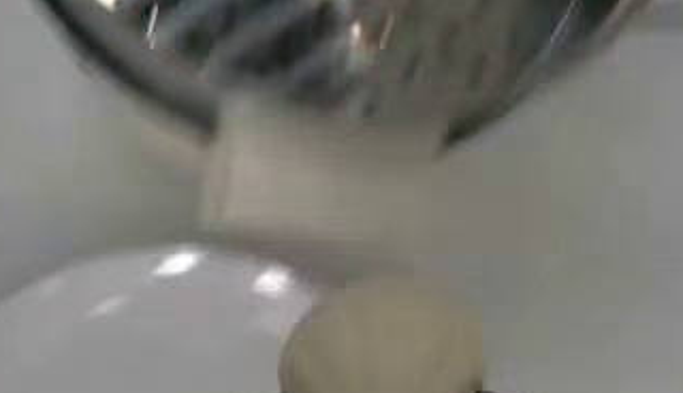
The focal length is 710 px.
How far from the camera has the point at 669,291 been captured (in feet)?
1.66

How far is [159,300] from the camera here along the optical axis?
1.375 ft

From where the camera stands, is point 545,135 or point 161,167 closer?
point 161,167

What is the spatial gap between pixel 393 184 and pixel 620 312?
30.3 centimetres

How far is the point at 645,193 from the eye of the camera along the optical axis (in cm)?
51.5

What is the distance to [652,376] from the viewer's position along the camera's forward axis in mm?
494

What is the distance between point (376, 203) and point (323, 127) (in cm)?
3.6

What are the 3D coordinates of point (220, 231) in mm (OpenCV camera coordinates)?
(-76, 23, 447)

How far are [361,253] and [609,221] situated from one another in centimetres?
18.6

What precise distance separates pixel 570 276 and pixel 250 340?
23.0 centimetres

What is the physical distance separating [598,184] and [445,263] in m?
0.13

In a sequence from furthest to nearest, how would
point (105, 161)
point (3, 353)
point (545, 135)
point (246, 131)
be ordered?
1. point (545, 135)
2. point (105, 161)
3. point (3, 353)
4. point (246, 131)

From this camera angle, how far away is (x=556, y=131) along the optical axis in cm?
50.8

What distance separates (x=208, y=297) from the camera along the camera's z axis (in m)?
0.42

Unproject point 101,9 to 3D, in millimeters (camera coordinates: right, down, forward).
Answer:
(-85, -65, 254)

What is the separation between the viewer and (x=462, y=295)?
47.4cm

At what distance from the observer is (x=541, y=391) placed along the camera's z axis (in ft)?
1.56

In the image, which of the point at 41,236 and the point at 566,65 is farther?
the point at 41,236

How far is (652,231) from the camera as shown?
1.678 ft

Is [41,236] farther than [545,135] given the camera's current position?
No

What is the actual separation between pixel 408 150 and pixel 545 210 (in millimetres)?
259

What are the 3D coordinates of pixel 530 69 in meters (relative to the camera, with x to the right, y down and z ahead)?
(0.071, -0.047, 0.265)

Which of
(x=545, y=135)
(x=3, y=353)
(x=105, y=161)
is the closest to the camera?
(x=3, y=353)
